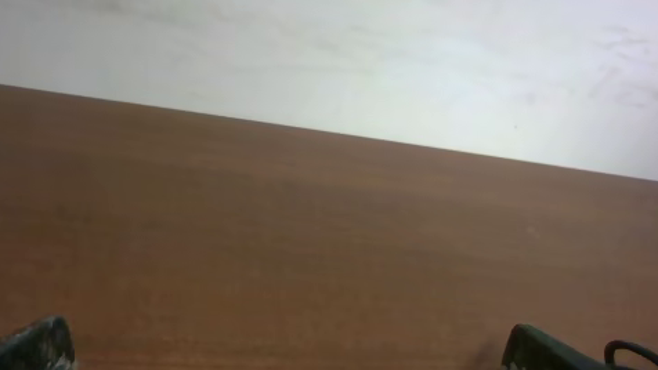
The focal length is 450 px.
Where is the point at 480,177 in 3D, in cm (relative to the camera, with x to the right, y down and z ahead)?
(20.2, -1.0, 61.9)

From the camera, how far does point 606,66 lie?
64.2 centimetres

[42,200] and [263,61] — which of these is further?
[263,61]

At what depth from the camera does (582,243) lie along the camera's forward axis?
522mm

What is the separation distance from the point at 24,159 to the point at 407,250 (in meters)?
0.386

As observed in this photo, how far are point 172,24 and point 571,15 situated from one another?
510mm

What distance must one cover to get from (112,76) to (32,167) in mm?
196

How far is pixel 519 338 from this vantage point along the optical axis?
0.095 metres

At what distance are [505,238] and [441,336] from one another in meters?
0.190

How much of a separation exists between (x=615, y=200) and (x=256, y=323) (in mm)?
564

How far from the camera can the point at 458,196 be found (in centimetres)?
55.7

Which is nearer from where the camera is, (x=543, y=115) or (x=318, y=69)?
(x=318, y=69)

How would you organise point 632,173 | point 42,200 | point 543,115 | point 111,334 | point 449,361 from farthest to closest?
1. point 632,173
2. point 543,115
3. point 42,200
4. point 449,361
5. point 111,334

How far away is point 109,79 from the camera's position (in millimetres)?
566

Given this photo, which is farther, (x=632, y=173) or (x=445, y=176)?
(x=632, y=173)

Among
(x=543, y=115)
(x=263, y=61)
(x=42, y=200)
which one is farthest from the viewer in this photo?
(x=543, y=115)

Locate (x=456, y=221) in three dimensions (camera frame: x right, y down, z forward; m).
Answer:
(0.139, 0.040, 0.503)

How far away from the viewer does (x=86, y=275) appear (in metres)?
0.315

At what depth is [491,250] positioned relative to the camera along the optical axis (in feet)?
1.538

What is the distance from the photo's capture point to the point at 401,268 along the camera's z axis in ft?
1.344

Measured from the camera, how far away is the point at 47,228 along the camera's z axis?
1.141ft

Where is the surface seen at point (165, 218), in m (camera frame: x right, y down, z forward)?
(-0.147, 0.030, 0.394)

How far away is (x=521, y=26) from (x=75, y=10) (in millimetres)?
561
